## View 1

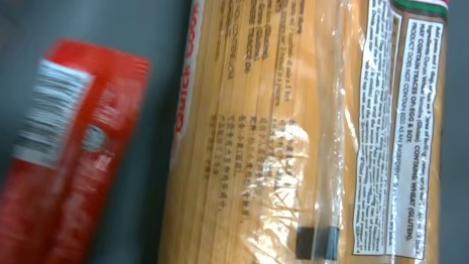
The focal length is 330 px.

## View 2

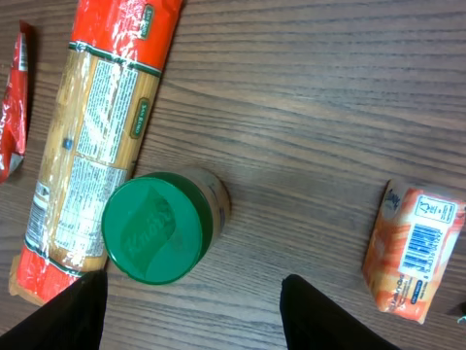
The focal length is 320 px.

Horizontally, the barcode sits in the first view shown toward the left.
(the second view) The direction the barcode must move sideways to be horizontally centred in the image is left.
